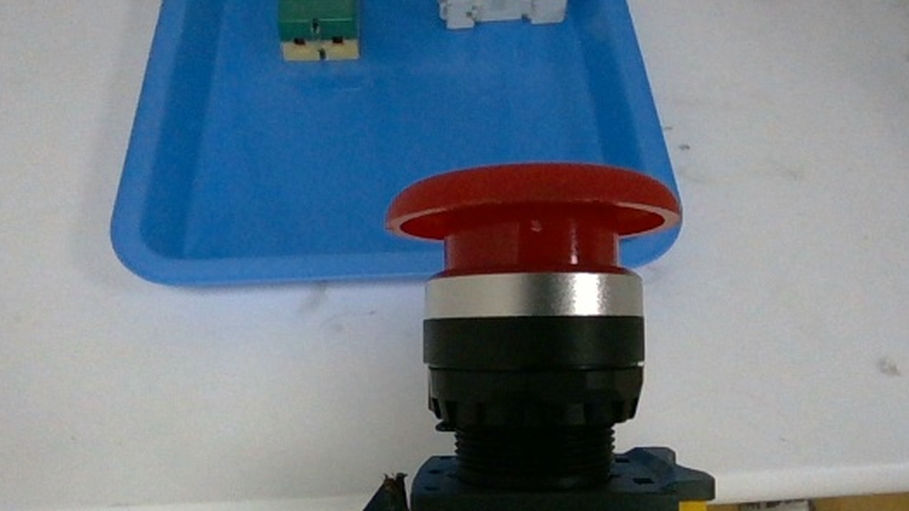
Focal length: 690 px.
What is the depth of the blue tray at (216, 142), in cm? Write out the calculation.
Actual span ~ 26.3 cm
Edge pixels: (140, 100), (650, 100)
Apparent span = 650 - 140 = 510 px
Depth = focal length * actual span / apparent span = 690 * 26.3 / 510 = 35.6 cm
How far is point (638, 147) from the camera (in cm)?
34.5
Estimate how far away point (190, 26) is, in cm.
38.5
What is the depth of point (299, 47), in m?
0.401
